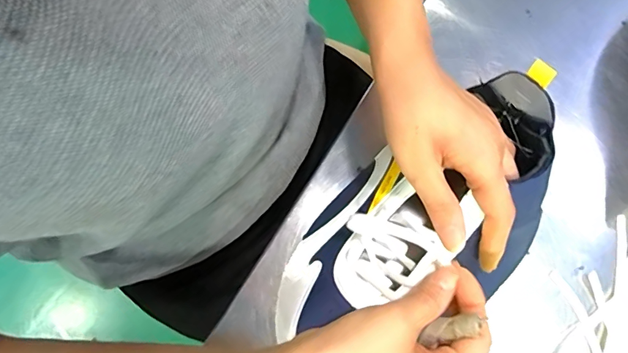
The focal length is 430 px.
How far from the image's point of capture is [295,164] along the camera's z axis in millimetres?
430

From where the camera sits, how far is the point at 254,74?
249 mm

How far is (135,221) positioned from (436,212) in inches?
6.86

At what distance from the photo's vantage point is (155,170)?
0.225m

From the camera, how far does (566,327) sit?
320mm

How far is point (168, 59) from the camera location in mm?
210

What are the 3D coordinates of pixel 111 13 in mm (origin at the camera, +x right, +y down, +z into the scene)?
(-83, -68, 189)

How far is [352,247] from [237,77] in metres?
0.139

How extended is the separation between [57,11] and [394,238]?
0.219 meters

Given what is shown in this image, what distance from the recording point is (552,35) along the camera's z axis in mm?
393

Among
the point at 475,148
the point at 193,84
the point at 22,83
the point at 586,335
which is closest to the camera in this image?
the point at 22,83

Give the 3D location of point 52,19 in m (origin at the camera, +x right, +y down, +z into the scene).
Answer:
(-0.101, -0.062, 0.181)

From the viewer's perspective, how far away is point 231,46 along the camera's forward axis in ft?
0.747

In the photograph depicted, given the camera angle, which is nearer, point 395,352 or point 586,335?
point 395,352

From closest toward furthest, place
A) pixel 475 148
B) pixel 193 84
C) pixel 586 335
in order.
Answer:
pixel 193 84 < pixel 475 148 < pixel 586 335

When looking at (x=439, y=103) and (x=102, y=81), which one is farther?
(x=439, y=103)

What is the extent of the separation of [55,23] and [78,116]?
1.48 inches

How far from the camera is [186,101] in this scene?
0.737ft

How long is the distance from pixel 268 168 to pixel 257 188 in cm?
2.1

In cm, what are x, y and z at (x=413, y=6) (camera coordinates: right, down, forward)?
(6.8, -11.5, 28.1)

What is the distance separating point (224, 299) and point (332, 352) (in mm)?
244

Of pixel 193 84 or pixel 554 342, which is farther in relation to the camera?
pixel 554 342

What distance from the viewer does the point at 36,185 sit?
0.653 feet
